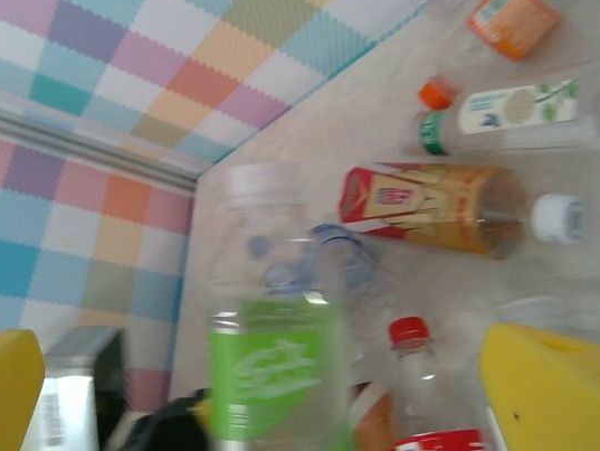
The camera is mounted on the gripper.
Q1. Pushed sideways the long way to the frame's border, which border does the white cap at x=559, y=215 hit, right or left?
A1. Left.

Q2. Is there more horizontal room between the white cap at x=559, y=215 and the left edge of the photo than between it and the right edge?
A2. Yes.

